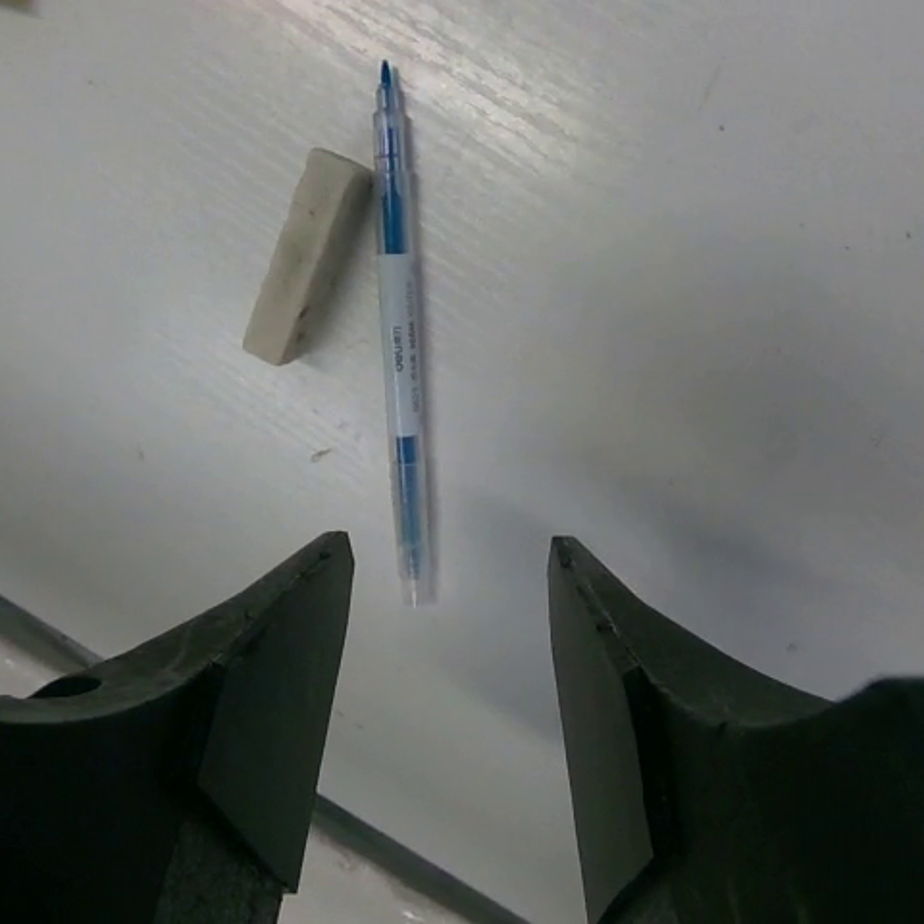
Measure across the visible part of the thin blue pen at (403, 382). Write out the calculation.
Physical size ≈ 14.8 cm
Edge pixels: (386, 62), (416, 604)
Size in pixels = √((416 − 386)² + (604 − 62)²) = 543 px
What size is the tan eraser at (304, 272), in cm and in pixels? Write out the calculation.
Physical size ≈ 5.3 cm
Edge pixels: (274, 362), (344, 158)
Size in pixels = √((344 − 274)² + (362 − 158)²) = 216 px
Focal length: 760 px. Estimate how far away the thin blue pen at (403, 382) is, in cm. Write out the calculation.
Distance from the camera = focal length × physical size / size in pixels = 760 × 14.8 / 543 = 20.7 cm
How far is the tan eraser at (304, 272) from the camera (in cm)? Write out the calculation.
Distance from the camera = focal length × physical size / size in pixels = 760 × 5.3 / 216 = 18.6 cm
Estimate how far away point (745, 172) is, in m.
0.181
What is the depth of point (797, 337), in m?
0.190
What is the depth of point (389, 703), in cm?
24.1
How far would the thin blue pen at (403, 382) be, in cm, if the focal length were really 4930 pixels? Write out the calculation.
Distance from the camera = focal length × physical size / size in pixels = 4930 × 14.8 / 543 = 134.4 cm
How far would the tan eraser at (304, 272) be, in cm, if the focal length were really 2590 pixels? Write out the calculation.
Distance from the camera = focal length × physical size / size in pixels = 2590 × 5.3 / 216 = 63.6 cm
